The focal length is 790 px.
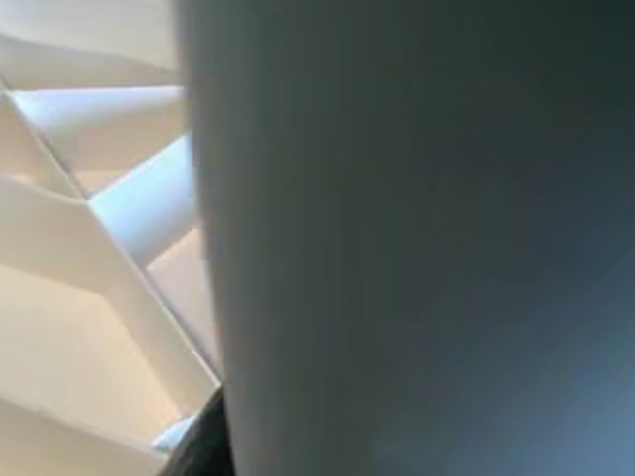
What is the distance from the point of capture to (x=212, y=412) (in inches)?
2.67

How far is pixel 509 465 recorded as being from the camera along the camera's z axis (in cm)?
4.9

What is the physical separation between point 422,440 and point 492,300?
1.1 centimetres

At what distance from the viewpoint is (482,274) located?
0.045 metres

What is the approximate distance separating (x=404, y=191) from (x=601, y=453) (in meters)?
0.021

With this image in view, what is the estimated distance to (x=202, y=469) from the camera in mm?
63

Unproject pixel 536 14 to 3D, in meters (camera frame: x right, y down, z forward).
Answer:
(0.011, -0.011, 0.039)

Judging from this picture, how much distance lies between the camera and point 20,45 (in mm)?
376

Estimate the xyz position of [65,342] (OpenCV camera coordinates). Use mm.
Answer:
(-63, 27, 204)

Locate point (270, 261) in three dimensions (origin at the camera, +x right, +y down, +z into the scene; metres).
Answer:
(-0.003, 0.002, 0.052)

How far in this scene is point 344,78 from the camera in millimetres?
43

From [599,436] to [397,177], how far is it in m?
0.021

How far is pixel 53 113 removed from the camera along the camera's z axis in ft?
0.958

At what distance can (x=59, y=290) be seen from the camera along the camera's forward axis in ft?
0.751

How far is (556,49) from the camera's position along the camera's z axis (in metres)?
0.039
